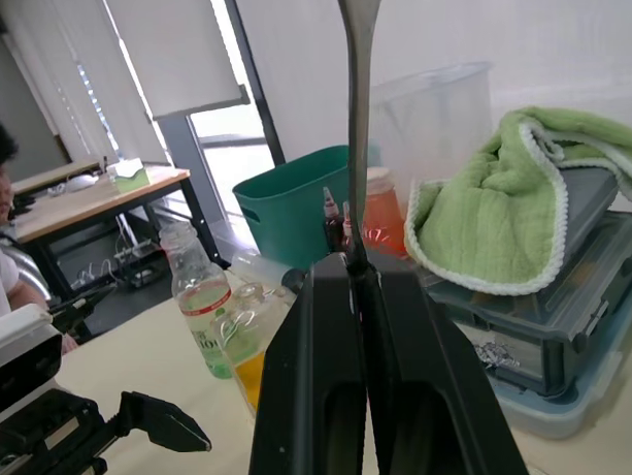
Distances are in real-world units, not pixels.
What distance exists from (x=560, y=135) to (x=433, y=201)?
0.150 m

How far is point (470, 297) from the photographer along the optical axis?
354mm

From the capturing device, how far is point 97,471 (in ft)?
0.871

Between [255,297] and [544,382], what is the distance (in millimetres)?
253

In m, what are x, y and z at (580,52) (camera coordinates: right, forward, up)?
(0.392, 0.592, 0.274)

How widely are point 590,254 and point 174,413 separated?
1.237ft

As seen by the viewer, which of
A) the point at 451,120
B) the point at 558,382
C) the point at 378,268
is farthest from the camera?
the point at 451,120

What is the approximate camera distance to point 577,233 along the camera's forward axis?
35.0 centimetres

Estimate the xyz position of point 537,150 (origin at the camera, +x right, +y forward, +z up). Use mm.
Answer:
(194, 351, 76)

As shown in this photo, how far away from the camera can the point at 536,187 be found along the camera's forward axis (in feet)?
1.202

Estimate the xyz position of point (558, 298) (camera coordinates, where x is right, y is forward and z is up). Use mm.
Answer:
(199, 330, -50)

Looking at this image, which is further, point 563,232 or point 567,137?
point 567,137

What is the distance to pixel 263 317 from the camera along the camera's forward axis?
14.75 inches

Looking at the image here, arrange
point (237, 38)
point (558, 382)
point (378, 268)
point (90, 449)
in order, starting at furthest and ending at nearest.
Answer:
point (237, 38) → point (558, 382) → point (90, 449) → point (378, 268)

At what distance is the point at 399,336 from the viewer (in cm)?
6.4

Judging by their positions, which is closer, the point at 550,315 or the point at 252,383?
the point at 550,315

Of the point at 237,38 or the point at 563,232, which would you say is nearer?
the point at 563,232

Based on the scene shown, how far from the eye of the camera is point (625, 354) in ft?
1.226

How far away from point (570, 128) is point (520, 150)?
89 mm

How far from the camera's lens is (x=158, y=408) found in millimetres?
277

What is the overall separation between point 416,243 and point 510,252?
0.082 m

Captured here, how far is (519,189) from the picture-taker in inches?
14.78

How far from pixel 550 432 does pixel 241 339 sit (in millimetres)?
264
